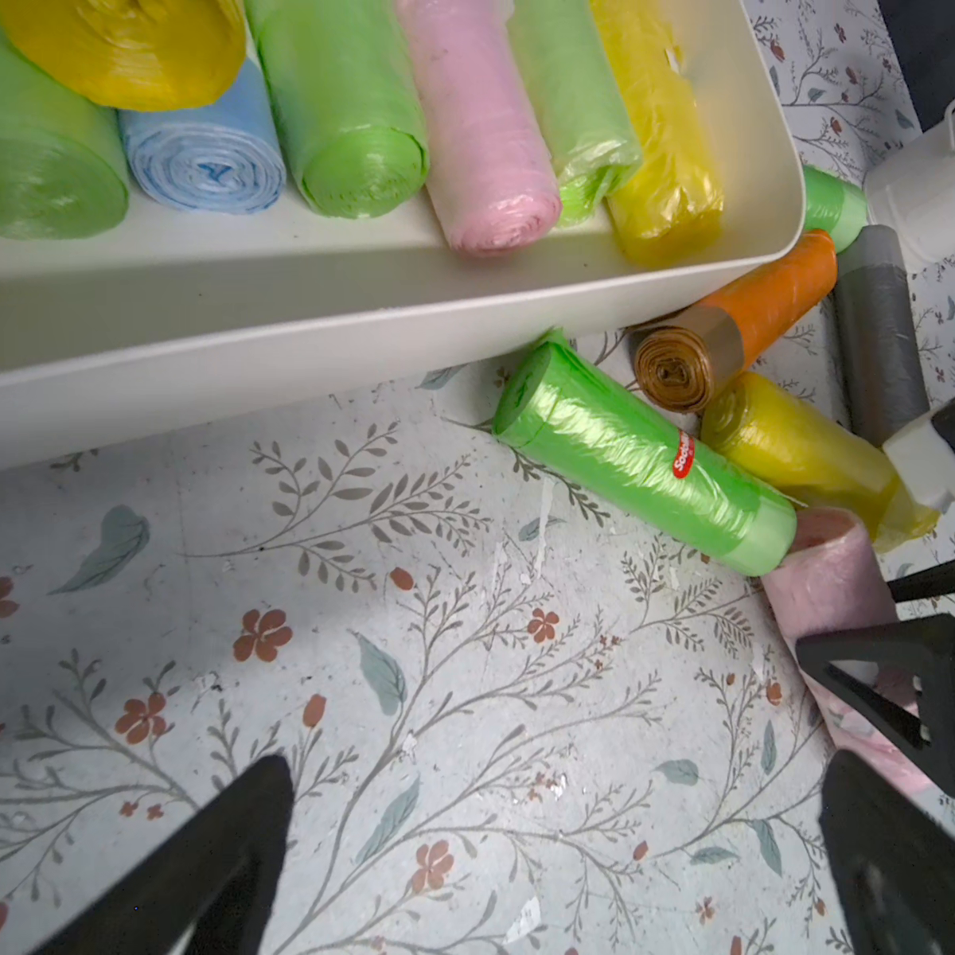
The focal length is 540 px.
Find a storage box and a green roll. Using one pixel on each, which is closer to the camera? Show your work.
Storage box: at (9, 399), depth ~ 10.4 cm
Green roll: at (571, 419), depth ~ 20.3 cm
Depths: 10.4 < 20.3
Answer: storage box
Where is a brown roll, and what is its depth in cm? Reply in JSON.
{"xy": [699, 346], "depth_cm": 24.3}
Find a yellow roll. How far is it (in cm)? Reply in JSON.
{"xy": [142, 54], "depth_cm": 13.4}
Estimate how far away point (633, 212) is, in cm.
26.2
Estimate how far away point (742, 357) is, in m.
0.260
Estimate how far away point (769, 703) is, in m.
0.282
